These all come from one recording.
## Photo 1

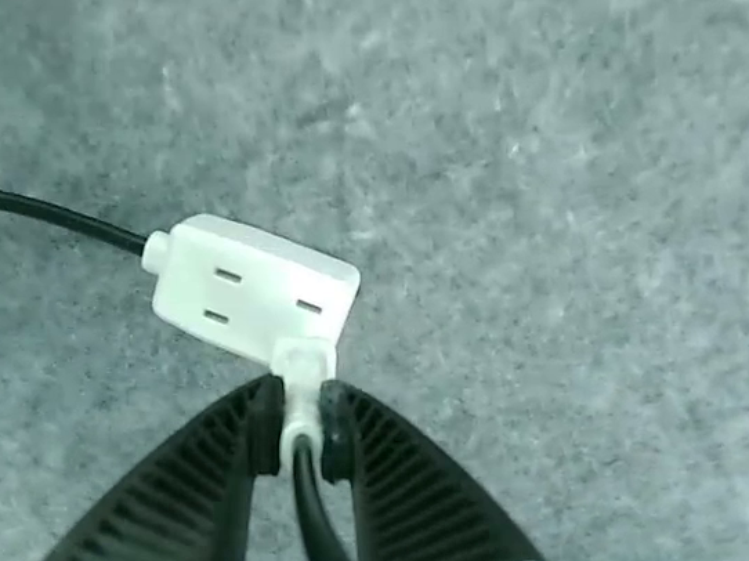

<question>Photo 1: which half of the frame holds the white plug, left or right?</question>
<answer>left</answer>
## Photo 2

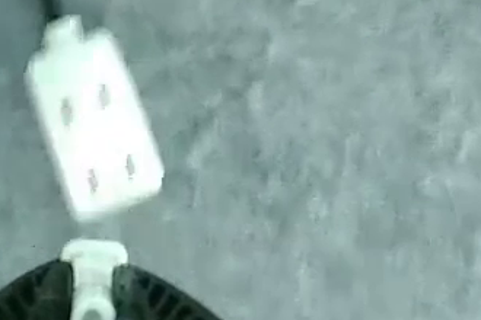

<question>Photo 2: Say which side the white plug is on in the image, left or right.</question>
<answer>left</answer>
